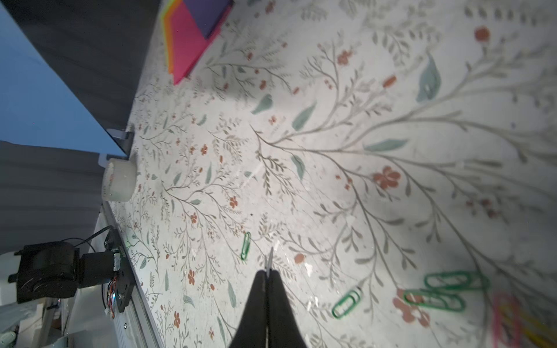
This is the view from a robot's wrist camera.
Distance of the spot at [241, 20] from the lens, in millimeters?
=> Looks like 286 mm.
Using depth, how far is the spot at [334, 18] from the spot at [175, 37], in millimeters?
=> Roughly 398 mm.
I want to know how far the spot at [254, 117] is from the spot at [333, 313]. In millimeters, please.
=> Around 195 mm, point to point.
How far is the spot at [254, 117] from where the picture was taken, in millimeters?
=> I'd estimate 236 mm.
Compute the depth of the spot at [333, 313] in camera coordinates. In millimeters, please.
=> I'd say 147 mm.
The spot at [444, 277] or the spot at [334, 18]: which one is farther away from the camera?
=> The spot at [334, 18] is further.
